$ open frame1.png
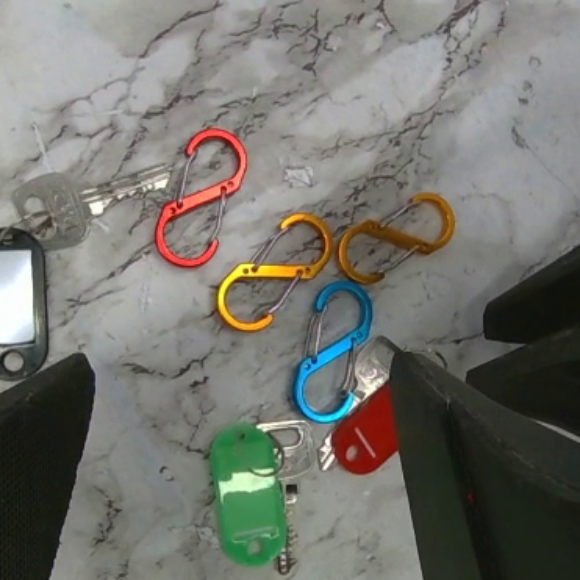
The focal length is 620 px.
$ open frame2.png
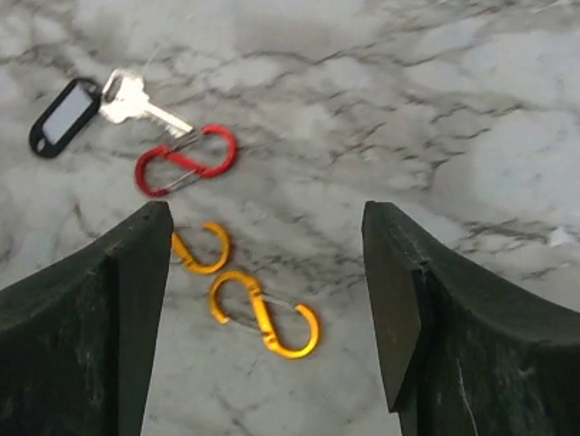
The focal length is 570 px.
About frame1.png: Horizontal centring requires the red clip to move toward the right.
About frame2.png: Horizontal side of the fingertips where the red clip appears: left
